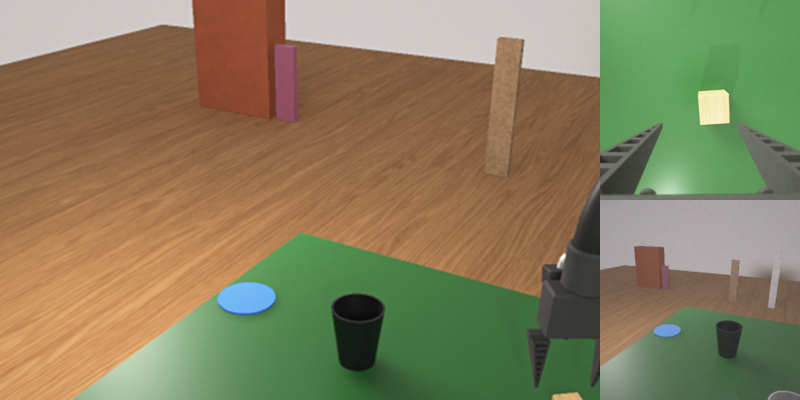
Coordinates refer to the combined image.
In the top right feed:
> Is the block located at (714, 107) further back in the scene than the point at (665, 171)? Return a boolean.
False
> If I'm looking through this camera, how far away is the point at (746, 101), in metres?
Roughly 0.183 metres
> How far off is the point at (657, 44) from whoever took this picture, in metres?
Roughly 0.168 metres
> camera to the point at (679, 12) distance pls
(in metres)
Roughly 0.160 metres
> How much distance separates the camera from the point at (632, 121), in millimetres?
Roughly 190 millimetres
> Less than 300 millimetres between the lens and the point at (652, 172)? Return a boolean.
True
